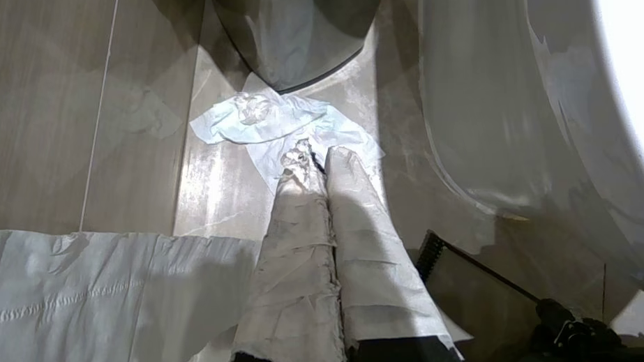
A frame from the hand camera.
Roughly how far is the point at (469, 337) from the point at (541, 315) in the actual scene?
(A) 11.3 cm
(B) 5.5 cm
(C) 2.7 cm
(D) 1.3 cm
A

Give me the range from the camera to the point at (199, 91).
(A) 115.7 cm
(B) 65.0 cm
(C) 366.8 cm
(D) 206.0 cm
B

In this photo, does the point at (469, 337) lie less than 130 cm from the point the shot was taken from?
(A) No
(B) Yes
B

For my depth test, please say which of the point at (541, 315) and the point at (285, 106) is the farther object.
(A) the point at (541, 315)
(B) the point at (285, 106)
B

